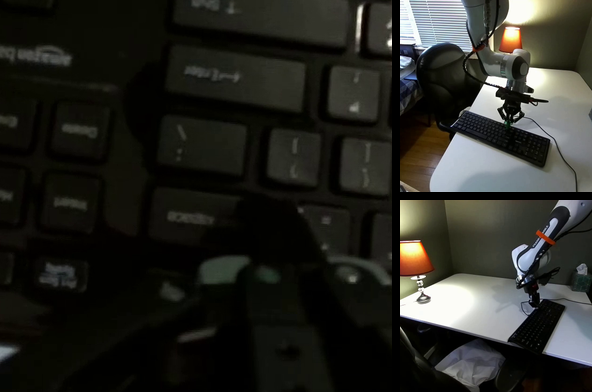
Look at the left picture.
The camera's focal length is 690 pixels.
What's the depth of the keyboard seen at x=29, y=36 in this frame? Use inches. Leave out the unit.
6.9

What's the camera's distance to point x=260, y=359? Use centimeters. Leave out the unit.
9.7

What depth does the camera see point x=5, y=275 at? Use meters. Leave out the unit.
0.168

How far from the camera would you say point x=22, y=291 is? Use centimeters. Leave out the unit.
16.9

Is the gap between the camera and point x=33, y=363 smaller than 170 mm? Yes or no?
Yes.

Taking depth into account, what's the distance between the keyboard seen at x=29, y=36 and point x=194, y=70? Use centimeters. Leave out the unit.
4.4

